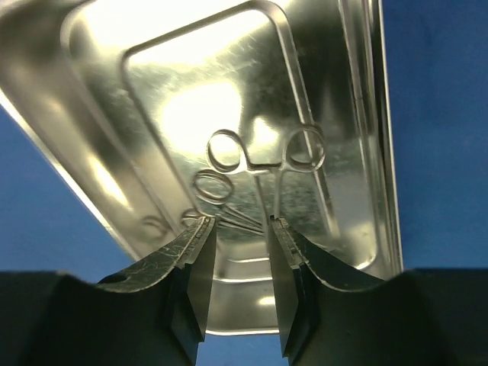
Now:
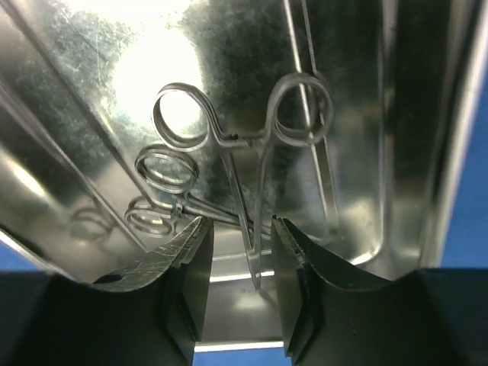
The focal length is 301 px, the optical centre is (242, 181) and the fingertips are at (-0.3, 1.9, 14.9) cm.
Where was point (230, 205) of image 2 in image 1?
[256, 216]
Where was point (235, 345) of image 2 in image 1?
[263, 330]
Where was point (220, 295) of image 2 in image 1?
[249, 293]
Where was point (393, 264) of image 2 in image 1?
[385, 268]
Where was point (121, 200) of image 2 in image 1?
[176, 211]
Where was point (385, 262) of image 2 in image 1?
[379, 267]
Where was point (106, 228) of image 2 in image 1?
[162, 231]
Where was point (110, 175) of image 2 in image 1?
[171, 192]
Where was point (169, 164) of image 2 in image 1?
[214, 183]
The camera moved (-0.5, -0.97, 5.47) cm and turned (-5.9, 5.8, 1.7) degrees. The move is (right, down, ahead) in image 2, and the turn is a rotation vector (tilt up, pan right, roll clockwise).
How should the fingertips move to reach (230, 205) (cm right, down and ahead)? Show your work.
Same point in image 1: (256, 216)
Lens distortion: small
Without the rotation = (256, 216) rotated by (5.9, -5.8, -1.7) degrees = (226, 185)
Parallax in y = 185 - 205 = -20 px
Pixels from centre = 185 - 181 = 4 px
Depth = (focal length * move down - pixels from centre * move ahead) / parallax = (301 * (-0.97) - 4 * 5.47) / (-20) = (-291.97 - 21.88) / (-20) = -313.85 / (-20) = 15.7 cm
Right of the camera = (x - centre x) * depth / focal length = (230 - 242) * 15.7 / 301 = -0.6 cm
Down from the camera = (y - centre y) * depth / focal length = (205 - 181) * 15.7 / 301 = 1.3 cm
From the fingertips = (right, down, depth) - fingertips = (-0.6, 1.3, 15.7) - (-0.3, 1.9, 14.9) = (-0.3, -0.6, 0.8) cm
Between the fingers? maybe
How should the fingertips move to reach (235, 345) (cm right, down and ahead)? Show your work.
Same point in image 1: (263, 330)
Lens distortion: small
Without the rotation = (263, 330) rotated by (5.9, -5.8, -1.7) degrees = (236, 293)
Parallax in y = 293 - 345 = -52 px
Pixels from centre = 293 - 181 = 112 px
Depth = (focal length * move down - pixels from centre * move ahead) / parallax = (301 * (-0.97) - 112 * 5.47) / (-52) = (-291.97 - 612.64) / (-52) = -904.61 / (-52) = 17.4 cm
Right of the camera = (x - centre x) * depth / focal length = (235 - 242) * 17.4 / 301 = -0.4 cm
Down from the camera = (y - centre y) * depth / focal length = (345 - 181) * 17.4 / 301 = 9.5 cm
From the fingertips = (right, down, depth) - fingertips = (-0.4, 9.5, 17.4) - (-0.3, 1.9, 14.9) = (-0.1, 7.6, 2.5) cm
Between the fingers? no
